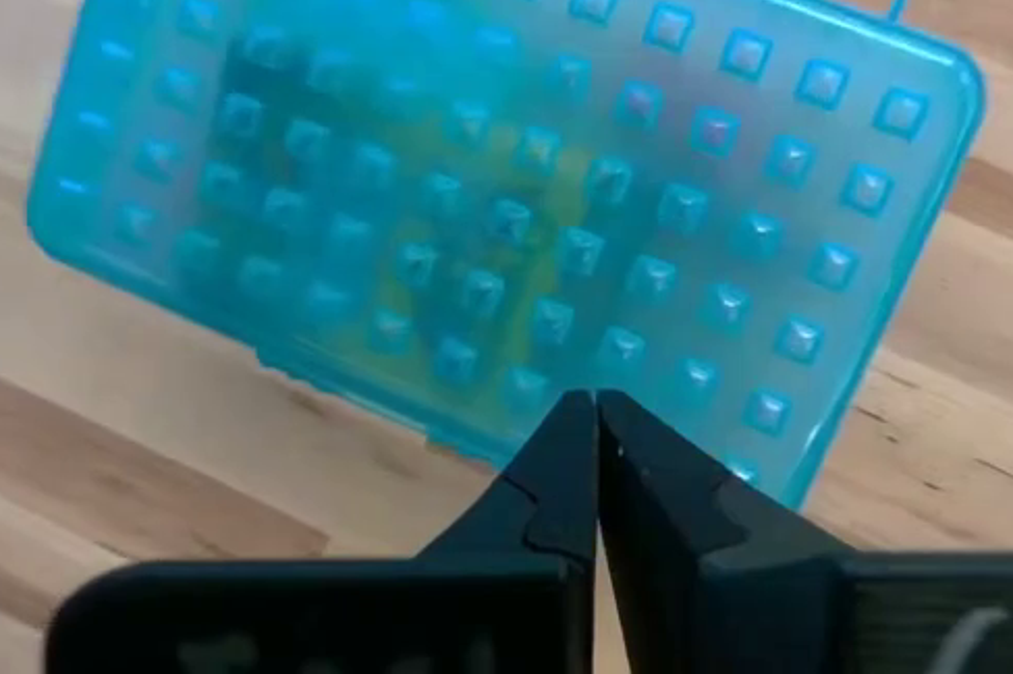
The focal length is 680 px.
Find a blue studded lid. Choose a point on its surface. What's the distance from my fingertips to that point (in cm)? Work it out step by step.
Where the fingertips would meet: at (602, 418), depth ≈ 10.9 cm
Blue studded lid: at (517, 164), depth ≈ 15.2 cm
Ahead = object depth - fingertip depth = 15.2 - 10.9 = 4.3 cm
Right of the fingertips ≈ -1.5 cm
Down from the fingertips ≈ -5.0 cm
Straight-line distance = √(ahead² + right² + down²) = √(4.3² + (-1.5)² + (-5.0)²) = 6.8 cm
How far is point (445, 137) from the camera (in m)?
0.154
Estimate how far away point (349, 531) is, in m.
0.237
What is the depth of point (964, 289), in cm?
20.4
